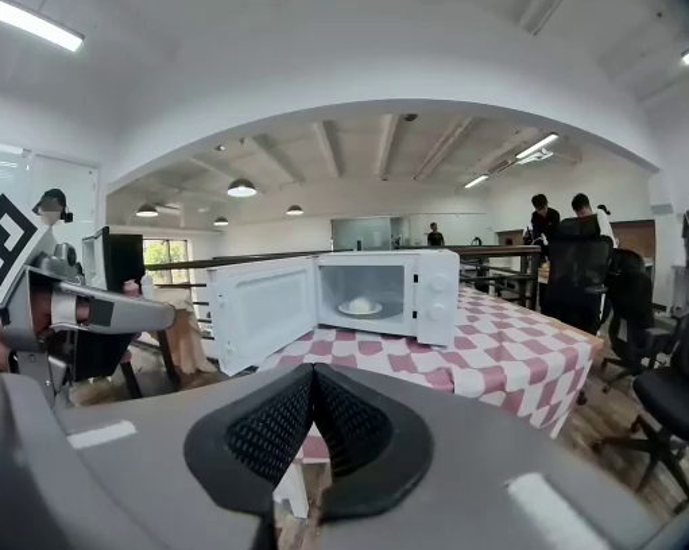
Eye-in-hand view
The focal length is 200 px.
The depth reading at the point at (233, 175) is 4.0m.
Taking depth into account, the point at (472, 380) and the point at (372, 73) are 2.1m apart.
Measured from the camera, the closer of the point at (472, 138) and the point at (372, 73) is the point at (372, 73).
